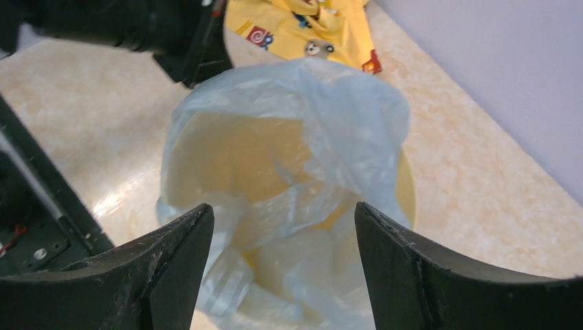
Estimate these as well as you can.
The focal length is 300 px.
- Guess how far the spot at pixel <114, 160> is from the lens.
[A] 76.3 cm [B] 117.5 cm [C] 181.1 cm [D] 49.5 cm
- [D]
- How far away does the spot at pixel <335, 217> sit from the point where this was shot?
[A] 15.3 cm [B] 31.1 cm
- [B]
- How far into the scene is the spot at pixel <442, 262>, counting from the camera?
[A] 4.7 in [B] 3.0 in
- [B]
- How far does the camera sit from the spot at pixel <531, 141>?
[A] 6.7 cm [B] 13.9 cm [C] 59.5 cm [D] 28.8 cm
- [C]
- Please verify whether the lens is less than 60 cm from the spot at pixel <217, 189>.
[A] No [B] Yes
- [B]
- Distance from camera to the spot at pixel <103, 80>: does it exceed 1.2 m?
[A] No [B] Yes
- [A]
